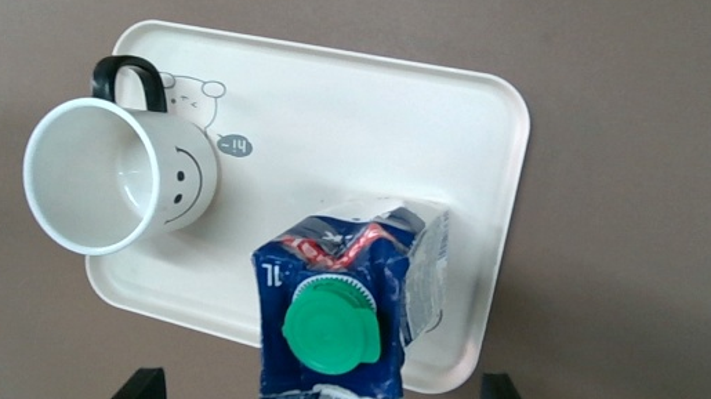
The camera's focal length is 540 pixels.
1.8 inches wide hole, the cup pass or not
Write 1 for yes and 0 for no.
0

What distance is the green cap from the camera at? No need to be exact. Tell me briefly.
The camera sees the green cap at a depth of 7 inches.

